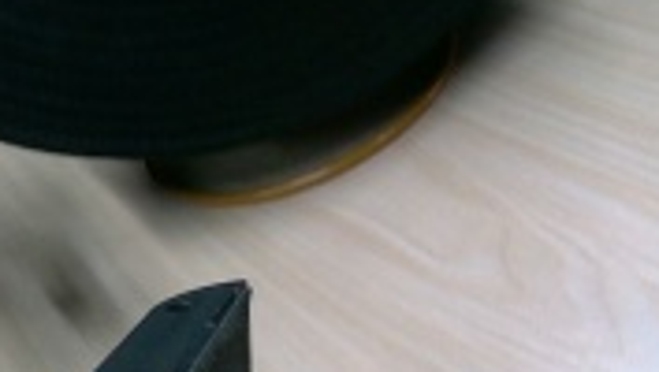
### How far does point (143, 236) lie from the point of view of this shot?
363 millimetres

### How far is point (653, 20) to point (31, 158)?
328 millimetres

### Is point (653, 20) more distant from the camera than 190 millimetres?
yes

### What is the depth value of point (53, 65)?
304 millimetres

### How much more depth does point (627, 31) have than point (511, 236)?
57 millimetres

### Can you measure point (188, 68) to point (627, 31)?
175 millimetres

